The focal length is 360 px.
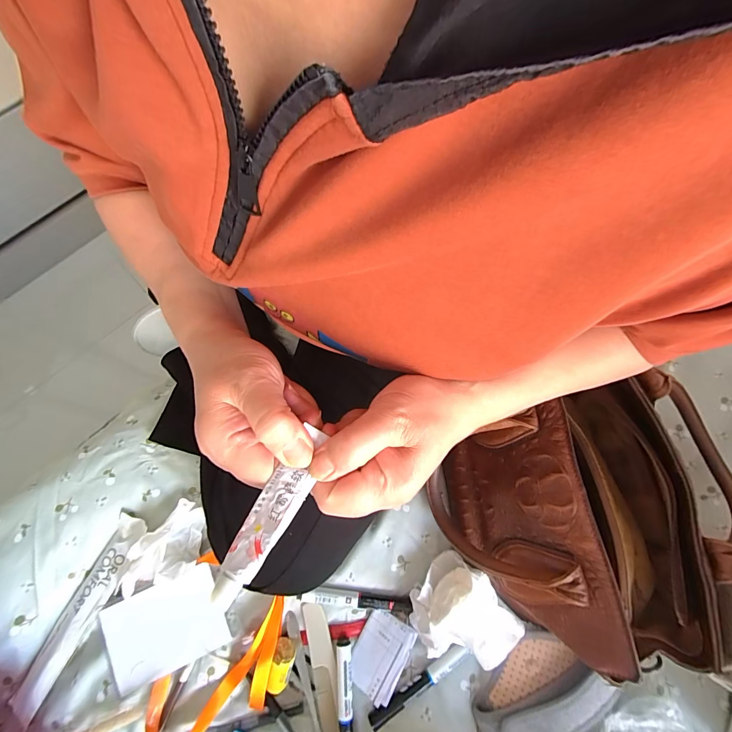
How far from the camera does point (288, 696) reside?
0.403 meters

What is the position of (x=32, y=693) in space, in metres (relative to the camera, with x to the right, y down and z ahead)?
(-0.355, 0.349, 0.381)

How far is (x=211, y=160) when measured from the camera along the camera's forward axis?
6.80 inches

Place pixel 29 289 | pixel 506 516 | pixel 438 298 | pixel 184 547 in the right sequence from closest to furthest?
1. pixel 438 298
2. pixel 506 516
3. pixel 184 547
4. pixel 29 289

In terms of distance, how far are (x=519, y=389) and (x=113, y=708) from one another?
0.530m

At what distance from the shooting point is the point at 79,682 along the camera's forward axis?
38.5cm

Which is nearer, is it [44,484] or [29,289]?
[44,484]

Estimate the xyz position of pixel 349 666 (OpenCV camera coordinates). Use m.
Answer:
(-0.019, 0.334, 0.397)

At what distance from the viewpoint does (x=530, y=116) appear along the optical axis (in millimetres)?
116

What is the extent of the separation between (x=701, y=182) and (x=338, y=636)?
49.4 cm

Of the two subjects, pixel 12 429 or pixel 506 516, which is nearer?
pixel 506 516

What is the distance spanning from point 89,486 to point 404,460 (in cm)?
42.8

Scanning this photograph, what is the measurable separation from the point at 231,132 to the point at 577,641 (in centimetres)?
47.7

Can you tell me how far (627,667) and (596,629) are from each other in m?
0.030

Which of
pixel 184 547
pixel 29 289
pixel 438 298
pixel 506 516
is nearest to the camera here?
pixel 438 298

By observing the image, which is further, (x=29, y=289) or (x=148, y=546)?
(x=29, y=289)

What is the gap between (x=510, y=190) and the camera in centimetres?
12.3

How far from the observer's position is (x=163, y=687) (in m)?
0.389

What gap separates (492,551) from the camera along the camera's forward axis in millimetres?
389

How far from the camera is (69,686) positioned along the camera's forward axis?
38.5cm

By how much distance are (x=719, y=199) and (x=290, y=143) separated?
153 mm

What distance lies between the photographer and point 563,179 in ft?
0.380

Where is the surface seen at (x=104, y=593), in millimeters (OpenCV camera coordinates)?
(-294, 256, 402)
